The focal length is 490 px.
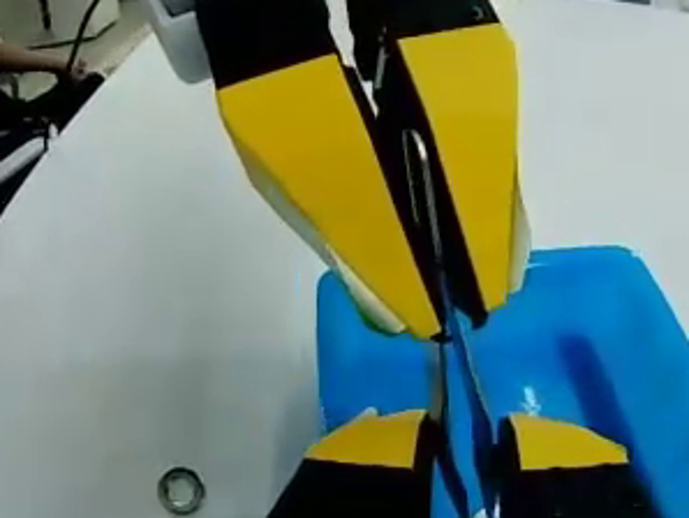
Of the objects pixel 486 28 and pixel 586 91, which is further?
pixel 586 91

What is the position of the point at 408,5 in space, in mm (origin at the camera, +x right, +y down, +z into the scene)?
(10, -45, 79)

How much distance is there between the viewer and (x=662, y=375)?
14.3 cm

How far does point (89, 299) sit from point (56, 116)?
0.823 m

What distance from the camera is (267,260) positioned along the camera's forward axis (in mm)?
252

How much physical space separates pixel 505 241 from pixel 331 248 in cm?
2.7

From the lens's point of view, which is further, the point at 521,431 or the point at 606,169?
the point at 606,169

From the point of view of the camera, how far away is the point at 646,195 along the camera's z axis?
27.1cm

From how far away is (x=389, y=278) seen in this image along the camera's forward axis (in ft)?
0.242

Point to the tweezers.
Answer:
(479, 412)

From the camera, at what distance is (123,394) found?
0.644 ft

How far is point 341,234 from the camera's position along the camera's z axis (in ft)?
0.242

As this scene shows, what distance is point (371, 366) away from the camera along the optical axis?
0.189 m

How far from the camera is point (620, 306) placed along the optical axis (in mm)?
169

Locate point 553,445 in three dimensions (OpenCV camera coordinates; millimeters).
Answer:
(39, 38, 86)

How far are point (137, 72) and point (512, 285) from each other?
480 mm

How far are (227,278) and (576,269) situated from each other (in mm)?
164
